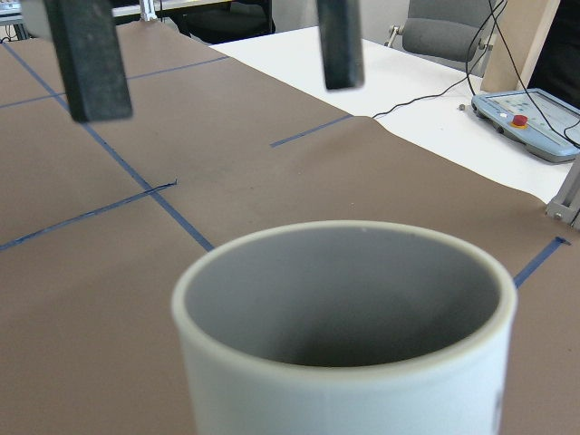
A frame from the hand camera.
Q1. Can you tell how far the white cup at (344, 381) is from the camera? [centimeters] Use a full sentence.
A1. The white cup at (344, 381) sits 7.8 cm from the camera.

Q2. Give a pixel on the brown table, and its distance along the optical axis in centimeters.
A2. (99, 298), 42.1 cm

